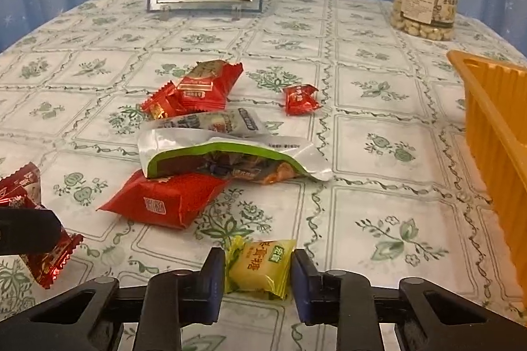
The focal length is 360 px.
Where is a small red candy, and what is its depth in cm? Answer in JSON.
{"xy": [300, 99], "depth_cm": 27.4}
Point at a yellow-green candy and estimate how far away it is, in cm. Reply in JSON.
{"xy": [259, 267], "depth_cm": 14.1}
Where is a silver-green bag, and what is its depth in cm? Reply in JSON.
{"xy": [230, 158], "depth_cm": 19.4}
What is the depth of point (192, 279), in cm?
9.5
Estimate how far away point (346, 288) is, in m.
0.087
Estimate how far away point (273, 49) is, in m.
0.376
